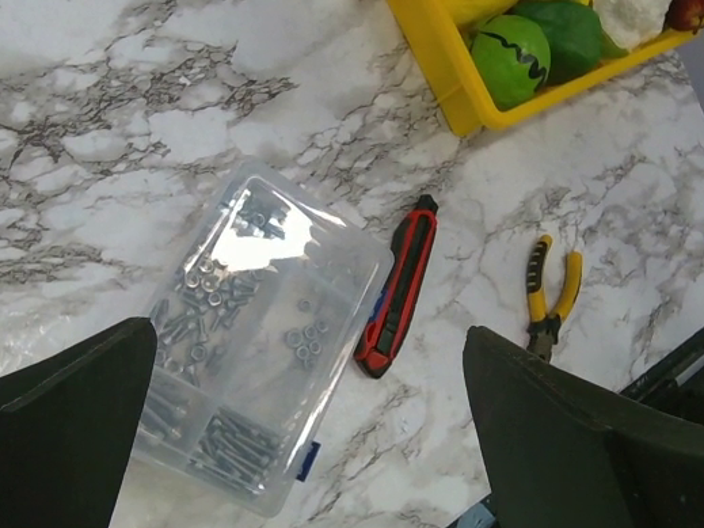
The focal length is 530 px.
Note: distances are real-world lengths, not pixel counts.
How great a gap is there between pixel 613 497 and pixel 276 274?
0.330 m

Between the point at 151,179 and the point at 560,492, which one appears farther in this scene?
the point at 151,179

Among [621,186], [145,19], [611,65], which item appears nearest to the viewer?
[145,19]

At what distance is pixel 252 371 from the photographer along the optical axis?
370mm

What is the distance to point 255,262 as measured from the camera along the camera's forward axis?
0.379 meters

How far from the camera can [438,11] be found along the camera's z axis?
438 mm

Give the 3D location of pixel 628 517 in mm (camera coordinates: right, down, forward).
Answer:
(35, 32, 67)

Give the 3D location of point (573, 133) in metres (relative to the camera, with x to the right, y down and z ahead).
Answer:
(0.238, -0.140, 0.584)

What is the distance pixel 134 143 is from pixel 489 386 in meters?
0.325

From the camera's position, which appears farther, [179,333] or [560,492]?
[179,333]

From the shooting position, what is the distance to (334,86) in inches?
17.83

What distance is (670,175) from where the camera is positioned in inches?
25.68

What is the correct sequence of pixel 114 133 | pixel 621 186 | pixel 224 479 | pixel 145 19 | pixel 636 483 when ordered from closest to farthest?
pixel 636 483 → pixel 224 479 → pixel 114 133 → pixel 145 19 → pixel 621 186

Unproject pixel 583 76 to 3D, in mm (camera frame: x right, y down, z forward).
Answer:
(216, -175, 506)

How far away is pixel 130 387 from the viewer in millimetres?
129

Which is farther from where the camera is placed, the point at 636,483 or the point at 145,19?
the point at 145,19

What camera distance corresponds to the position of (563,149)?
1.876 ft

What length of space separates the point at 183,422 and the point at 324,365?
106mm

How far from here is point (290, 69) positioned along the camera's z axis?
436 millimetres

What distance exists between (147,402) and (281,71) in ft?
0.902

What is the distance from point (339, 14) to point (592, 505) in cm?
47.0

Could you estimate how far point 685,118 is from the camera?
69.0 centimetres

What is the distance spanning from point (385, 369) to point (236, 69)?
10.25 inches
